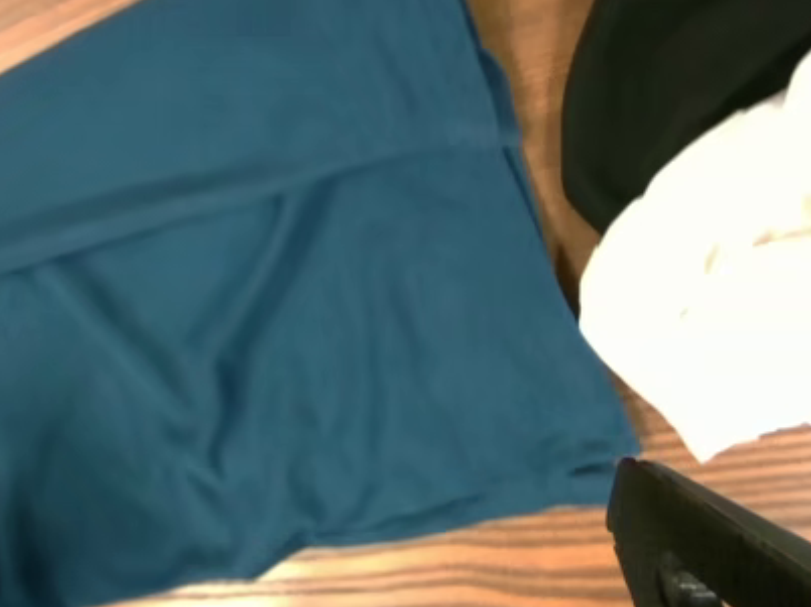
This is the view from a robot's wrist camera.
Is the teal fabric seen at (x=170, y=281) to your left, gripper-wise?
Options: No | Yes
Yes
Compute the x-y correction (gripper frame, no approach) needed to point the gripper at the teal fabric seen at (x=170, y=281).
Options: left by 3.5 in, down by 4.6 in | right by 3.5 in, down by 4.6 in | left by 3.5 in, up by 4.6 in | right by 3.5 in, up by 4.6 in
left by 3.5 in, down by 4.6 in
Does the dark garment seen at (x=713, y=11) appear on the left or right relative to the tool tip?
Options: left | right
right
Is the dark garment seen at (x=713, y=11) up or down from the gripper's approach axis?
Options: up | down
up
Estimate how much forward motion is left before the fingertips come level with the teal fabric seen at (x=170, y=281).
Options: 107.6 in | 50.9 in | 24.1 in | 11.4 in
11.4 in
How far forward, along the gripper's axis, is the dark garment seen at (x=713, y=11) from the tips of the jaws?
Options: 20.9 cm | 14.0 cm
20.9 cm
